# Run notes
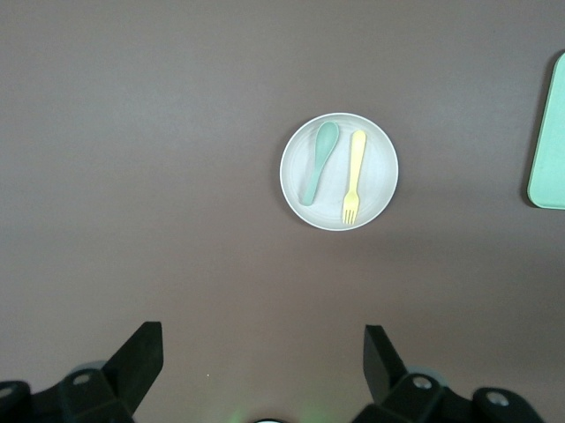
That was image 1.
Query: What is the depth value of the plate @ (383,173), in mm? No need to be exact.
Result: 596 mm
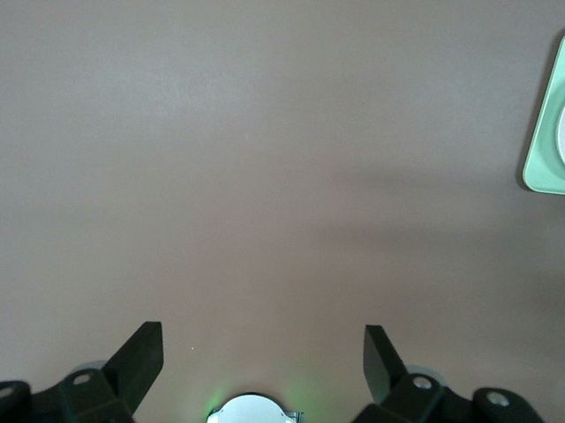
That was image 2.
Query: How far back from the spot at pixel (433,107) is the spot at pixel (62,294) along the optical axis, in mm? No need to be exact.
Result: 91 mm
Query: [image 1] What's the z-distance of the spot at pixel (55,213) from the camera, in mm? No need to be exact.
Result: 622 mm
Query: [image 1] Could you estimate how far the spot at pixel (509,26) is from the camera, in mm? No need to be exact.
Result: 554 mm
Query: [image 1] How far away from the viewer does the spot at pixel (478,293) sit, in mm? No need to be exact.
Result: 639 mm
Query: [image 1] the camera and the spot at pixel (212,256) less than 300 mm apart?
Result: no
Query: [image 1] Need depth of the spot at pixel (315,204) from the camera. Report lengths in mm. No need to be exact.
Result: 610 mm
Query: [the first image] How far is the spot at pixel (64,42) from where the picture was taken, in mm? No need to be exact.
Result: 566 mm
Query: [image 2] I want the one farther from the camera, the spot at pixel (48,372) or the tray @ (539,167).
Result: the spot at pixel (48,372)
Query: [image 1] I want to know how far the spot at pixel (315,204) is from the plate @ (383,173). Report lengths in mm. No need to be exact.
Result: 130 mm
